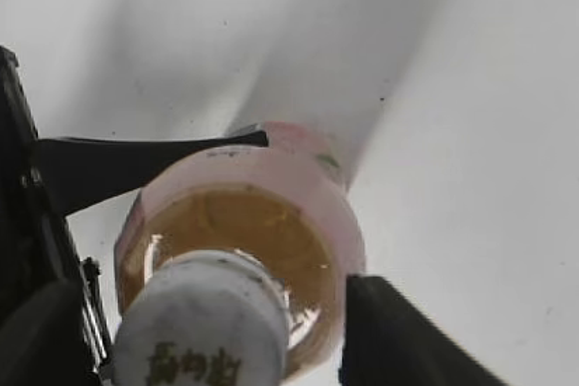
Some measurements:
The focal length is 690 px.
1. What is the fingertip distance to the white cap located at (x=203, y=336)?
Approximately 0.6 centimetres
